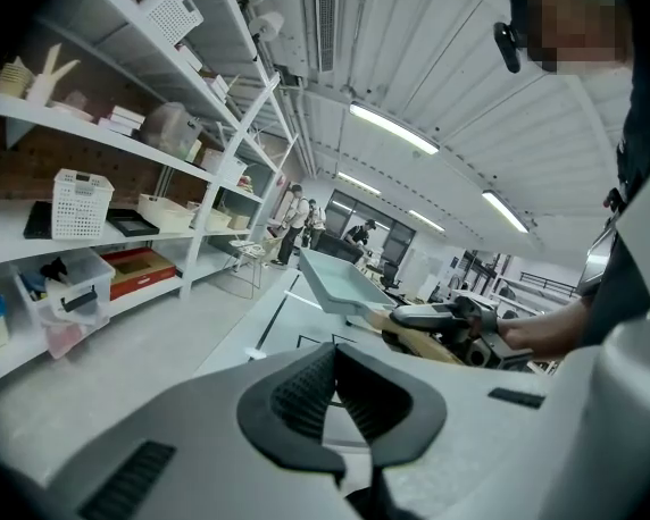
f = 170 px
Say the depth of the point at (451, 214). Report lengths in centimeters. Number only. 371.8
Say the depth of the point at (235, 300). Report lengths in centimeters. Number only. 165.0
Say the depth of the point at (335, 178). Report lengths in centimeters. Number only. 435.2
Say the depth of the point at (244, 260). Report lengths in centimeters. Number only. 245.8
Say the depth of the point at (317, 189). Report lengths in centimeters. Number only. 452.9
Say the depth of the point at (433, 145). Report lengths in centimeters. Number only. 159.7
